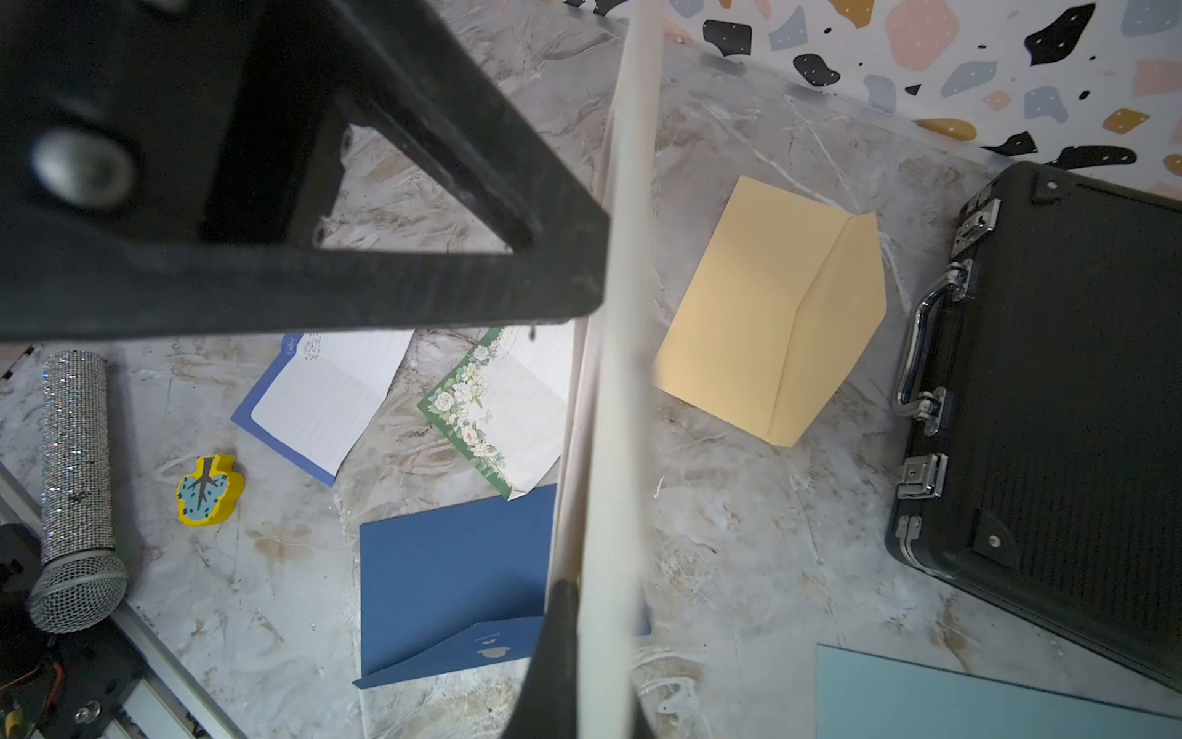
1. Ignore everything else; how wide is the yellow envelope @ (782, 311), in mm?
145
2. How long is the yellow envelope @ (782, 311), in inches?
8.5
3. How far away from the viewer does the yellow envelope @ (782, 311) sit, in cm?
36.0
